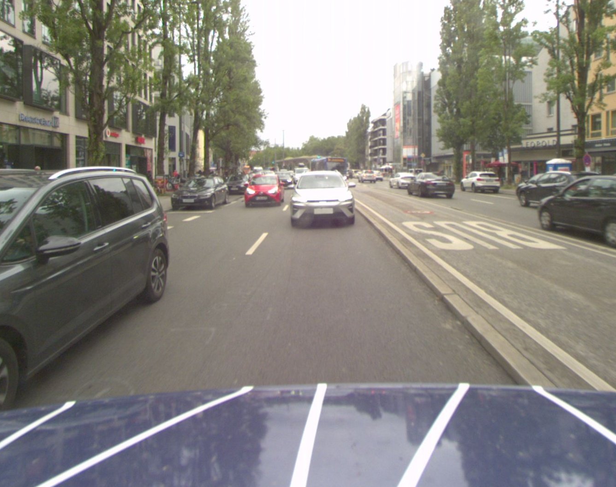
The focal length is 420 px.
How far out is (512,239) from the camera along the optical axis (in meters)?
9.10

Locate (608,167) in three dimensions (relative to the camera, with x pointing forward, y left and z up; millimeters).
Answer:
(38885, -29143, 7328)

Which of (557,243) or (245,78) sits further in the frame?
(245,78)

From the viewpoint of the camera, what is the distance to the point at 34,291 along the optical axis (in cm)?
312

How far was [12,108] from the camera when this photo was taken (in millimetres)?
20846

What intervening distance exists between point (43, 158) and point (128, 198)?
2421 centimetres

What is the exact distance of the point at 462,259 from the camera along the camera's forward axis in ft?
24.1

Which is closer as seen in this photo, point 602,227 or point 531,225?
point 602,227

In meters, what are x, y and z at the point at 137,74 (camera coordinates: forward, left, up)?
(18.80, 7.90, 7.84)

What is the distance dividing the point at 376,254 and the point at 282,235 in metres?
3.48

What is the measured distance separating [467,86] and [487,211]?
118ft

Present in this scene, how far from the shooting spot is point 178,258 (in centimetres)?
857

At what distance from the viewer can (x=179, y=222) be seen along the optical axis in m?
14.6

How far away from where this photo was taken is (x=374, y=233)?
10582mm

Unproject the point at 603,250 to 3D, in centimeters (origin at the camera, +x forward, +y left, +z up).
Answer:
(858, -612, -12)

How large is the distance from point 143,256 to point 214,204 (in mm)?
14101

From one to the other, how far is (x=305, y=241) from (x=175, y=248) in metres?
3.00

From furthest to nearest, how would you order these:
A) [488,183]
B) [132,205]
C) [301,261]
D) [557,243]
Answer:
[488,183] > [557,243] > [301,261] > [132,205]

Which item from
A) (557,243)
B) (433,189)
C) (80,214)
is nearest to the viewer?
(80,214)

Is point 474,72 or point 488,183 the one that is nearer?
point 488,183

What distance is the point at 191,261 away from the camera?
27.4 ft

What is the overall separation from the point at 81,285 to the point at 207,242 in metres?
6.93

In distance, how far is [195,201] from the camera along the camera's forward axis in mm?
17808
